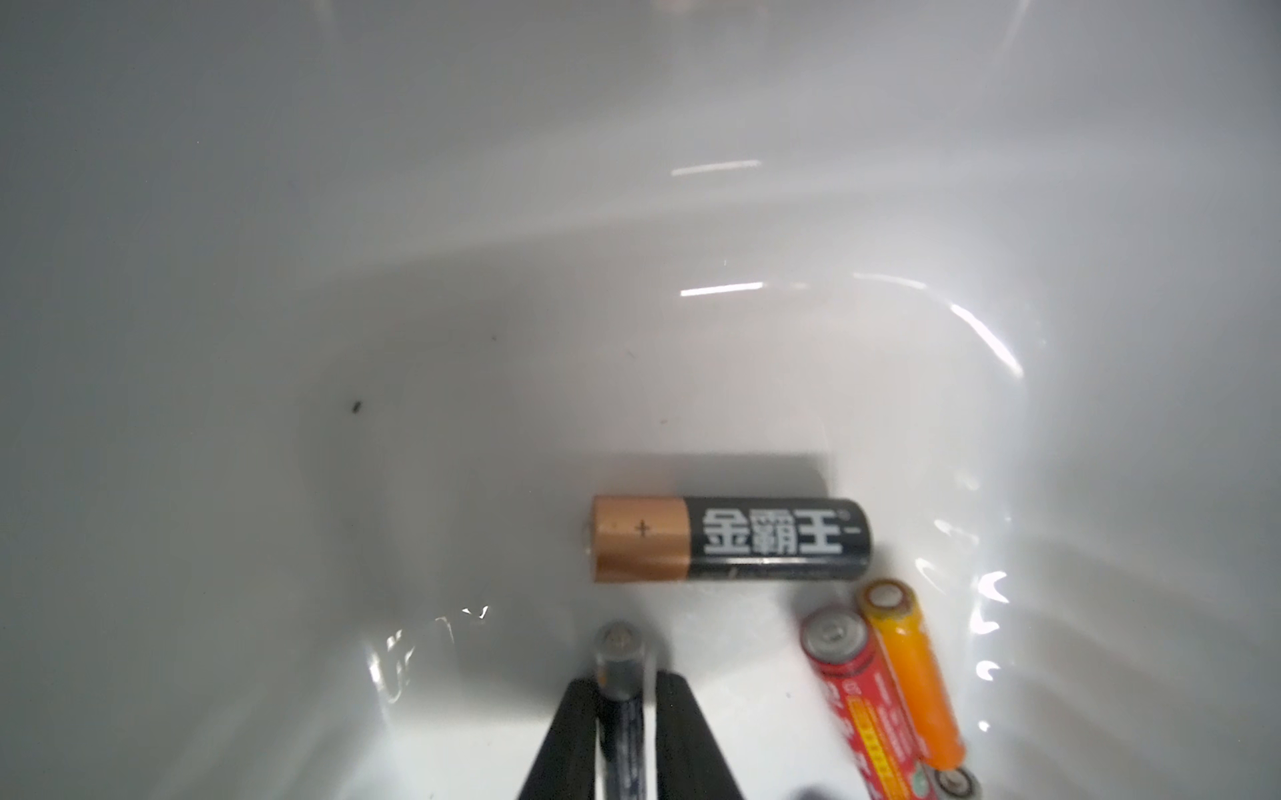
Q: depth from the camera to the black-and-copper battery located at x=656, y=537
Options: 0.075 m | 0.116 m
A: 0.075 m
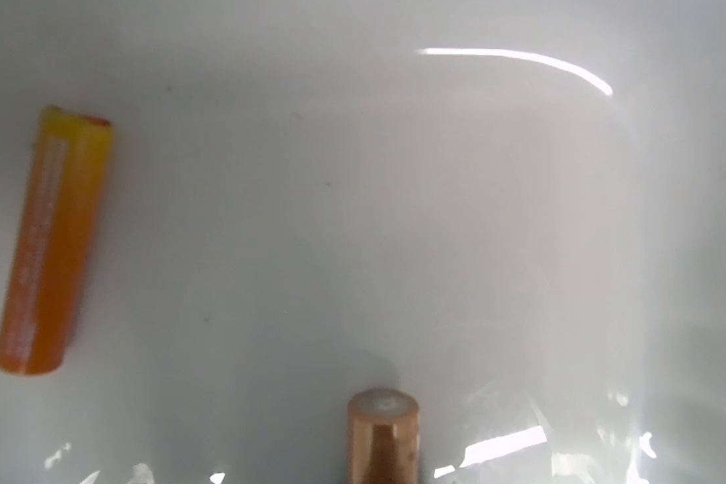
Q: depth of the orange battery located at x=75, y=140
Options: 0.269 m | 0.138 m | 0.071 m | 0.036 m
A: 0.071 m
